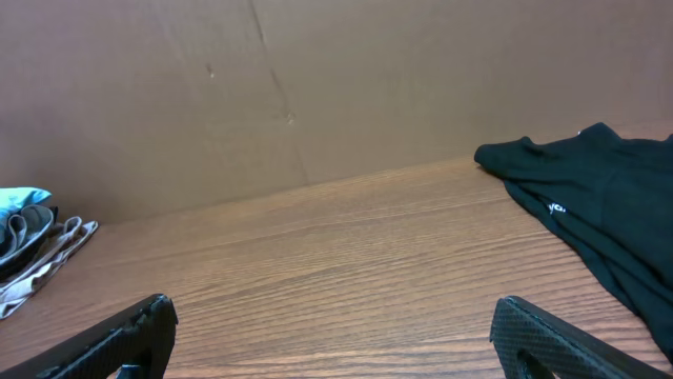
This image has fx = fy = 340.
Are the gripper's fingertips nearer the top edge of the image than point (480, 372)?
Yes.
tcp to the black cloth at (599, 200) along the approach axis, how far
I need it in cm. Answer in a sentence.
The fingertips would draw level with the black cloth at (599, 200) after a forward move of 26 cm.
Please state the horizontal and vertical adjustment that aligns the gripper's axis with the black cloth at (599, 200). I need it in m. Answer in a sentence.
Aligning the claw with the black cloth at (599, 200) in the gripper's frame takes 0.29 m right and 0.09 m down.
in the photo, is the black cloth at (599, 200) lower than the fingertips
No.
